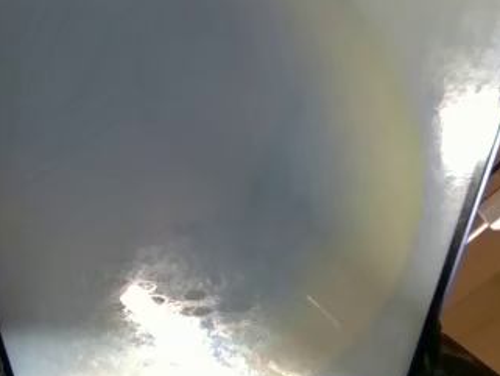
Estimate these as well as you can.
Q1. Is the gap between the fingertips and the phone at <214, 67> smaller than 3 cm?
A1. No.

